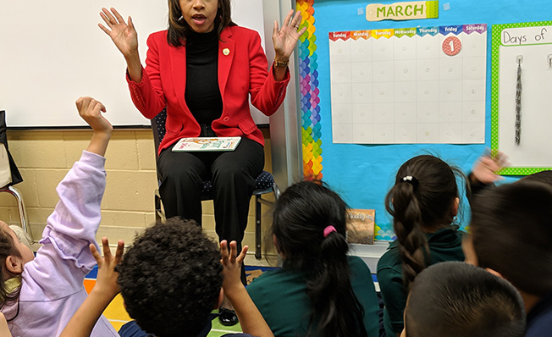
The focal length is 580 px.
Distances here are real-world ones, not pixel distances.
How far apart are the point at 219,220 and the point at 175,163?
0.30 m

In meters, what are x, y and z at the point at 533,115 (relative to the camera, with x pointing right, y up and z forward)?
(1.11, 0.23, 2.44)

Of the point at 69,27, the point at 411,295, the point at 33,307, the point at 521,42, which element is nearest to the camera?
the point at 411,295

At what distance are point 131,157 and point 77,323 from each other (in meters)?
2.24

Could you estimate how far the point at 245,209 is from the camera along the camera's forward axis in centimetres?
245

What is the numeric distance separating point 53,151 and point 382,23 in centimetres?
210

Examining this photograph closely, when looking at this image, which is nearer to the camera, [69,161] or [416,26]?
[416,26]

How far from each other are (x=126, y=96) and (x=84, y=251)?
77.9 inches

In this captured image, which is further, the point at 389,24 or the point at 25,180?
the point at 25,180

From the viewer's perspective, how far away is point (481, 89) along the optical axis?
8.22 ft

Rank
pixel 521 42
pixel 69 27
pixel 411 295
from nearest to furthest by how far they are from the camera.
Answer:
1. pixel 411 295
2. pixel 521 42
3. pixel 69 27

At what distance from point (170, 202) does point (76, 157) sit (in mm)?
1295

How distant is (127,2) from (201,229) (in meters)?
2.38

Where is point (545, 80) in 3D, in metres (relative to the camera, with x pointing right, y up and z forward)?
(1.14, 0.37, 2.39)

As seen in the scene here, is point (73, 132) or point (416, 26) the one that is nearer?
point (416, 26)

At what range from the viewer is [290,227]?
1.34m

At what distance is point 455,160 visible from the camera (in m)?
2.59

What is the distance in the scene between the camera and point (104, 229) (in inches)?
139

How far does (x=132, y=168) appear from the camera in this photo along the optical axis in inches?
132

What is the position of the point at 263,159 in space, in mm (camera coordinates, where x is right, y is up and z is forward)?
(-53, 39, 2612)

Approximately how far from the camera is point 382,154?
8.91ft

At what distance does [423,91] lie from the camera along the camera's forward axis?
259cm

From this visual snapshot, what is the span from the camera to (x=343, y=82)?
2722mm
